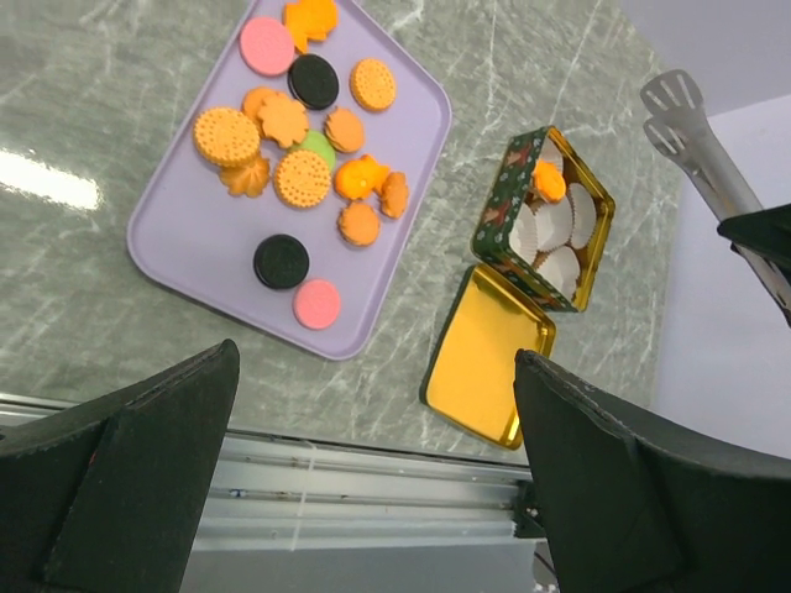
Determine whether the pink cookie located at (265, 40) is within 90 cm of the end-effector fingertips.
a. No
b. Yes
b.
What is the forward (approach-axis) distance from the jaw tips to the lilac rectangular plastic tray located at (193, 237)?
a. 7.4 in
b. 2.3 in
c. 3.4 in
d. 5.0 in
a.
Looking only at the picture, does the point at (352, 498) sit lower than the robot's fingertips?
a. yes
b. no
a.
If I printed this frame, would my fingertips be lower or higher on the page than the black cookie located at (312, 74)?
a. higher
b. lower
b.
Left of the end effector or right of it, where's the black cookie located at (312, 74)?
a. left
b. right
a.
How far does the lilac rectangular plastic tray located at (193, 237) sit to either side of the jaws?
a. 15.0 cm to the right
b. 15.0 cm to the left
b.
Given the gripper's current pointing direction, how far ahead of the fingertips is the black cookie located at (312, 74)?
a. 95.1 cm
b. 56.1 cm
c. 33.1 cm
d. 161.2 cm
c.
